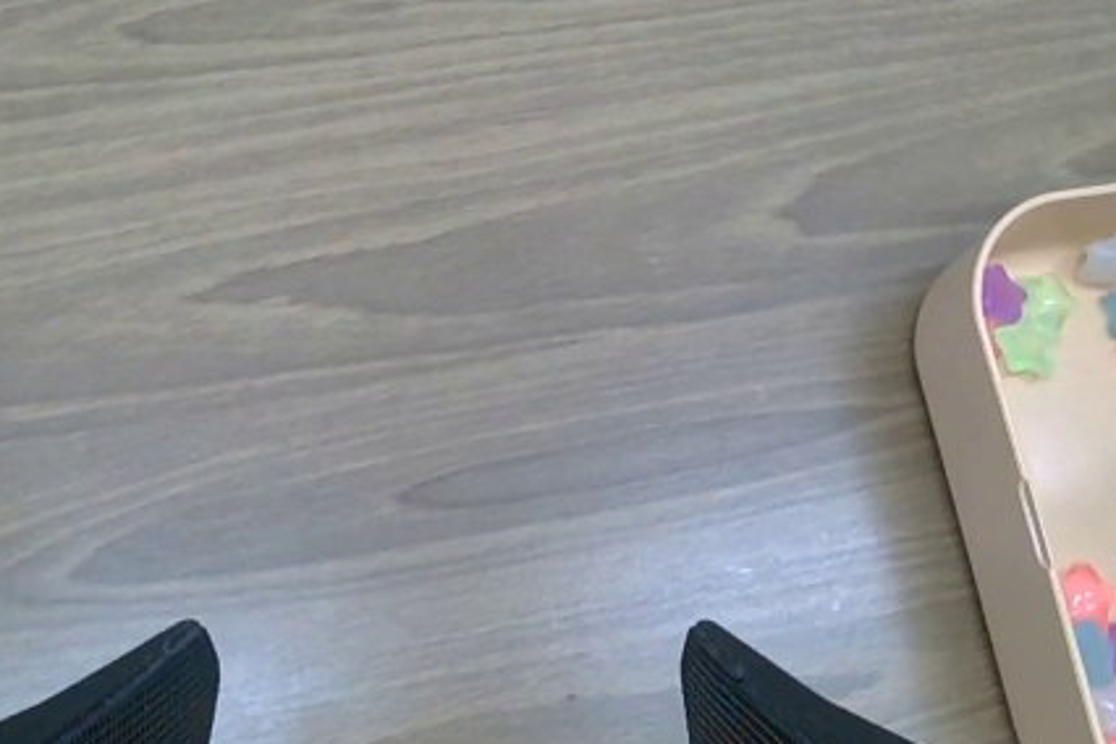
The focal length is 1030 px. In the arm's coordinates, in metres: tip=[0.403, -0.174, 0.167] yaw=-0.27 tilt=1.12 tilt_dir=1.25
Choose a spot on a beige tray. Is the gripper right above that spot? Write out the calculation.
Beige tray: at (1036, 520)
Where the gripper would land: (407, 707)
Offset right in the image ≈ 0.168 m
Offset up in the image ≈ 0.049 m
Image right, in the arm's axes = (cos(yaw), sin(yaw)) = (cos(-0.27), sin(-0.27)) = (0.964, -0.267)
Image up, in the arm's axes = (-sin(yaw), cos(yaw)) = (0.267, 0.964)
Move = offset right × image right + offset up × image up = 0.168 × (0.964, -0.267) + 0.049 × (0.267, 0.964) = (0.175, 0.002) m
Target = tip + move = (0.403, -0.174) + (0.175, 0.002) = (0.578, -0.172) m
Length of the move = √(0.175² + 0.002²) = 0.175 m
Lined up (within 0.02 m)? 0.175 ≥ 0.02, so no
